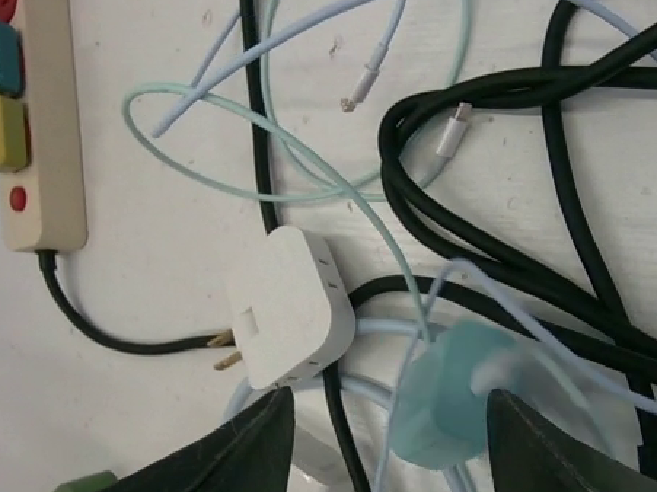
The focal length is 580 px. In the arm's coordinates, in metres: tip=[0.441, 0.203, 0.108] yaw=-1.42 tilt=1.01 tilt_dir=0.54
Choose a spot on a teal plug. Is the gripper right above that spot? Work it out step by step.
Teal plug: pixel (439, 415)
Spot straight below the gripper: (478, 387)
Offset right in the image ≈ -0.011 m
Offset up in the image ≈ -0.010 m
Image right, in the arm's axes = (cos(yaw), sin(yaw)) = (cos(-1.42), sin(-1.42)) = (0.150, -0.989)
Image up, in the arm's axes = (-sin(yaw), cos(yaw)) = (0.989, 0.150)
Move = offset right × image right + offset up × image up = -0.011 × (0.150, -0.989) + (-0.010) × (0.989, 0.150) = (-0.012, 0.009) m
Goal = tip + move = (0.441, 0.203) + (-0.012, 0.009) = (0.429, 0.212) m
Length of the move = √((-0.012)² + 0.009²) = 0.015 m
Lined up (within 0.02 m)? 0.015 < 0.02, so yes
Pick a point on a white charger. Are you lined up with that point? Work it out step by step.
White charger: pixel (293, 325)
Spot straight below the gripper: (478, 387)
Offset right in the image ≈ -0.079 m
Offset up in the image ≈ 0.023 m
Image right, in the arm's axes = (cos(yaw), sin(yaw)) = (cos(-1.42), sin(-1.42)) = (0.150, -0.989)
Image up, in the arm's axes = (-sin(yaw), cos(yaw)) = (0.989, 0.150)
Move = offset right × image right + offset up × image up = -0.079 × (0.150, -0.989) + 0.023 × (0.989, 0.150) = (0.011, 0.082) m
Goal = tip + move = (0.441, 0.203) + (0.011, 0.082) = (0.452, 0.285) m
Length of the move = √(0.011² + 0.082²) = 0.083 m
Lined up (within 0.02 m)? 0.083 ≥ 0.02, so no
